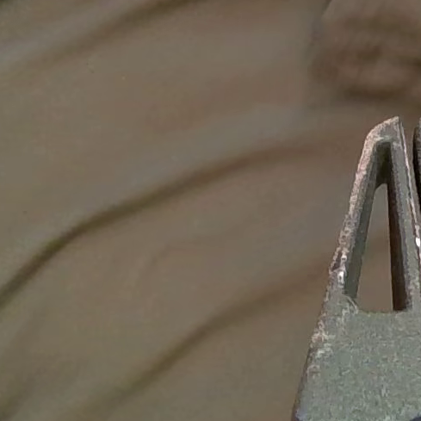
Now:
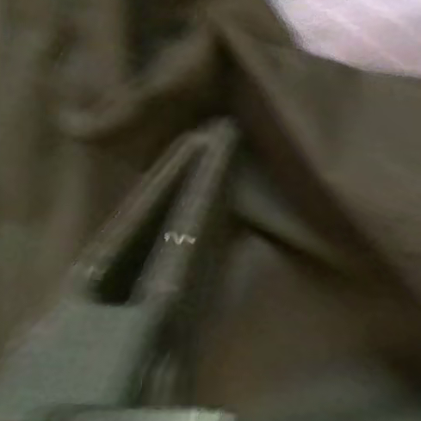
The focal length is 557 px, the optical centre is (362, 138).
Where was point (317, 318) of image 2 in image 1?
out of view
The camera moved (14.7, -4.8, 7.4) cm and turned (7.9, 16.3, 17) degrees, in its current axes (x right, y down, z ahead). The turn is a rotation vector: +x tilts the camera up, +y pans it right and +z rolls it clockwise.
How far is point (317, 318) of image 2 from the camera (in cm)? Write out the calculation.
In image 1: out of view, so can't triangulate
Depth by eye ≈ 10.1 cm
